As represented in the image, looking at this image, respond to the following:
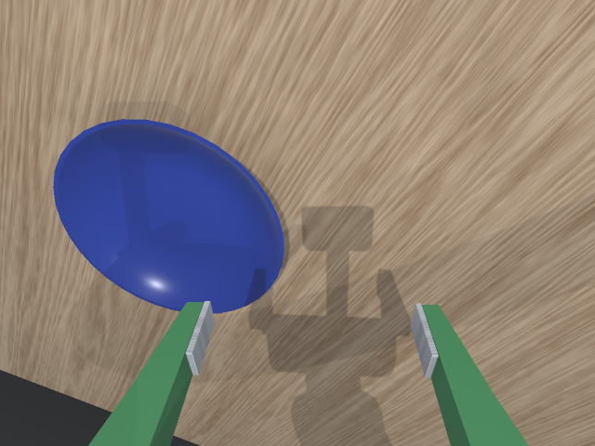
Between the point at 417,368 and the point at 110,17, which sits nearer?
the point at 110,17

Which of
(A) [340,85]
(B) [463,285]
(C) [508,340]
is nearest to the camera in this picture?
(A) [340,85]

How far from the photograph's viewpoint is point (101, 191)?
10.27 inches

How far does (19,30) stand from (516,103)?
299 mm

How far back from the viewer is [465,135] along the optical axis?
0.204m

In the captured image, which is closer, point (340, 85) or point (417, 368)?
point (340, 85)

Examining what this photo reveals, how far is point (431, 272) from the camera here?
266mm

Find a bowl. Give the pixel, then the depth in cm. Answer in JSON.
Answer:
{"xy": [168, 216], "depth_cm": 27.4}

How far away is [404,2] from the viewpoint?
0.174 m

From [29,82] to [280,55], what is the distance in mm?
169

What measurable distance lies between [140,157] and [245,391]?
11.74 inches

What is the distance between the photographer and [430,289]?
276 millimetres

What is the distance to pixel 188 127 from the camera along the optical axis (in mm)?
234

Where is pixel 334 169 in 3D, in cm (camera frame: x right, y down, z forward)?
(2.6, -3.6, 23.2)

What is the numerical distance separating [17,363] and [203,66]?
467 millimetres

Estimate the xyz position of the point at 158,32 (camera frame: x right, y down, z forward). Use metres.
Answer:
(-0.080, -0.110, 0.204)

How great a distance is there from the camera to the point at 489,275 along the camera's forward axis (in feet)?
0.849

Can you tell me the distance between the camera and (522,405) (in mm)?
342
